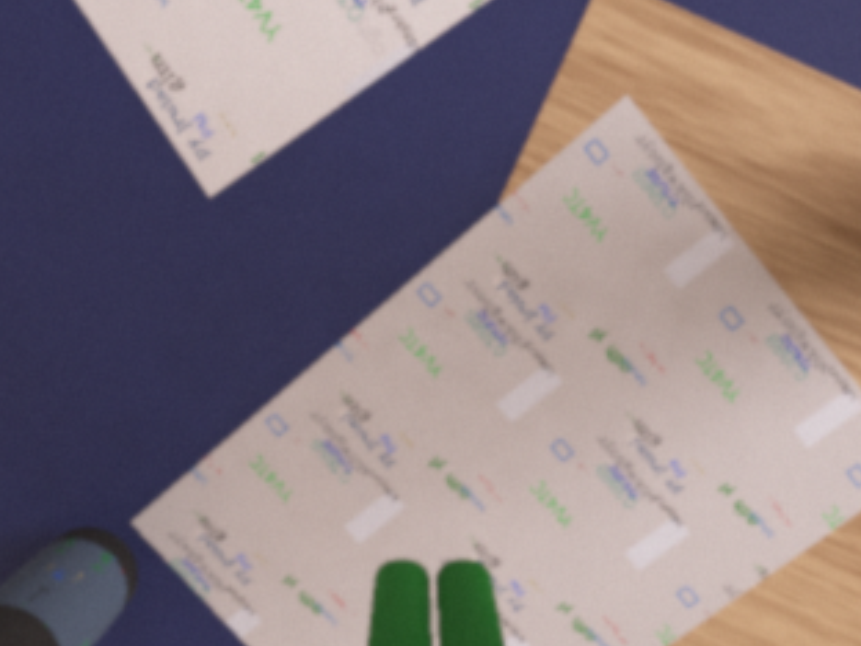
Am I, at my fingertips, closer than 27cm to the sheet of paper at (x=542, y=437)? Yep
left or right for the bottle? Left
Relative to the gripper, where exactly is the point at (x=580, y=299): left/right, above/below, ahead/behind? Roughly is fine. 7cm right / 3cm up / 20cm forward
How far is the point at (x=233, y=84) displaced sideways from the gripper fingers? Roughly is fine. 8cm left
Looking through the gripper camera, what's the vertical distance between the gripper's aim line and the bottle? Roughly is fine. 9cm down
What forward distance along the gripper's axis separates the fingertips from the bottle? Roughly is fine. ~12cm
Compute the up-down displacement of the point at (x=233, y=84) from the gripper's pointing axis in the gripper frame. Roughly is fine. 12cm up
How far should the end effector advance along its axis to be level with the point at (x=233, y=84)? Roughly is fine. ~21cm
